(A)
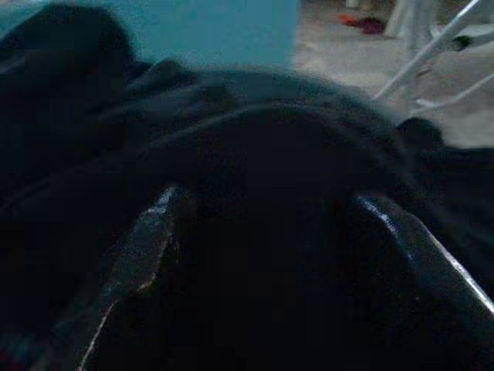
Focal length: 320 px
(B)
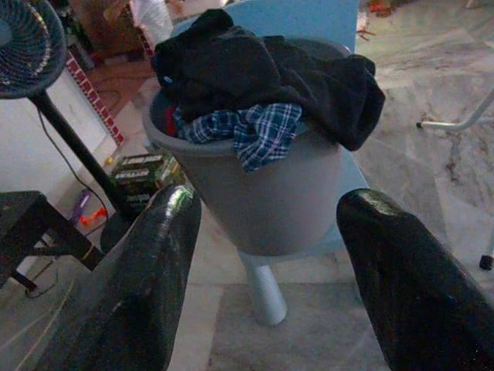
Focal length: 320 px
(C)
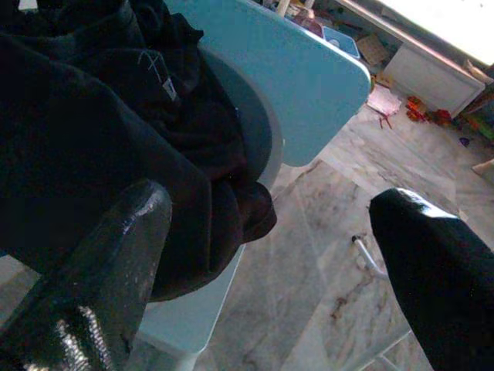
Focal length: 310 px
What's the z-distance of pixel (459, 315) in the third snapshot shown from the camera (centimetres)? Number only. 6.3
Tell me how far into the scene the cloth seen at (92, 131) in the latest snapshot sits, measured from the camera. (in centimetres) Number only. 16.1
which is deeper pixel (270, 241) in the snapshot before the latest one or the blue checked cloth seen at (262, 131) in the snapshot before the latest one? pixel (270, 241) in the snapshot before the latest one
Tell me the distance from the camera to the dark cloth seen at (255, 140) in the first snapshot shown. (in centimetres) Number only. 10.8
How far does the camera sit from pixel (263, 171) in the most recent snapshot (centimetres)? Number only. 27.3
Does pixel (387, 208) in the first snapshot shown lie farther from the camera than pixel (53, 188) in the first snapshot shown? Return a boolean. false
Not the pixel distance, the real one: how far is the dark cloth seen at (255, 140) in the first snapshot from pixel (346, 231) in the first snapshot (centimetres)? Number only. 4.3
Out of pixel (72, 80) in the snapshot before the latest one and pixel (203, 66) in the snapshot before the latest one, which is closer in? pixel (203, 66) in the snapshot before the latest one
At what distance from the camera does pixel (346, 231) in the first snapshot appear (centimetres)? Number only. 9.2
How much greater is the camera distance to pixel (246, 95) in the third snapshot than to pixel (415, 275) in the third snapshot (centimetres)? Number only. 30.9
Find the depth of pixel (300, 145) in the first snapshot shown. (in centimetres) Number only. 11.0
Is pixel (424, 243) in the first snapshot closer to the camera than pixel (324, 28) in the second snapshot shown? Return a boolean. true
